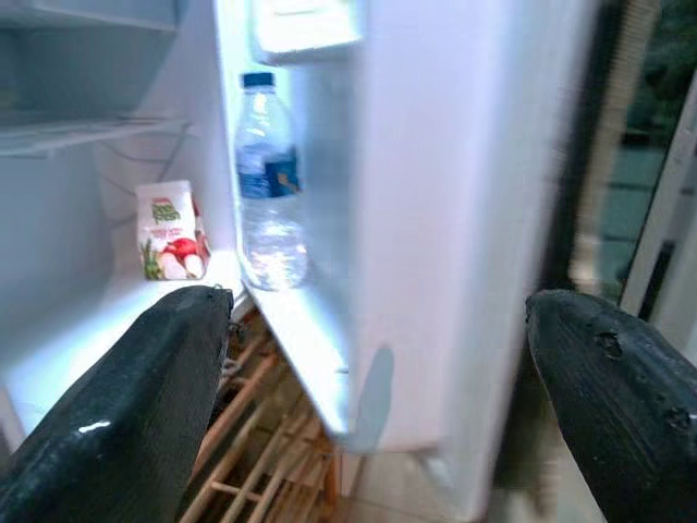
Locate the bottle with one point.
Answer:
[267, 185]

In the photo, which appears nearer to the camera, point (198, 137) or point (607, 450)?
point (607, 450)

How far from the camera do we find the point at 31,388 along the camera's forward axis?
1.228 ft

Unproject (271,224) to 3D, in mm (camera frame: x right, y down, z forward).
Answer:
(-77, -33, 458)

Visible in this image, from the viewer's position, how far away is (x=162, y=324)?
74 millimetres

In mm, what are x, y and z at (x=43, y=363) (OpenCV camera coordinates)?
(-278, 98, 406)

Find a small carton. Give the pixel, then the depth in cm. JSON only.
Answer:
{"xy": [169, 229], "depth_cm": 53.6}

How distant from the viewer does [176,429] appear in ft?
0.23

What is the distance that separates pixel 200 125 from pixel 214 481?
431 mm

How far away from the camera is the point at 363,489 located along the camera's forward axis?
1.00 m

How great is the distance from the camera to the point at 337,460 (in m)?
0.89

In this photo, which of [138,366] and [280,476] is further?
[280,476]

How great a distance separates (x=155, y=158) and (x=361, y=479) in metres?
0.84

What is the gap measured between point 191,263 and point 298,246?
15.2 centimetres

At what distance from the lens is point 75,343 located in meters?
0.43

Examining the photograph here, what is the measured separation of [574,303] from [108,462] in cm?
8.2

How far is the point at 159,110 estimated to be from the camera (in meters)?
0.56

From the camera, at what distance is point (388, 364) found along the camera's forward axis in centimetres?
22.8

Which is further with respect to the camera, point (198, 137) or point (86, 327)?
point (198, 137)
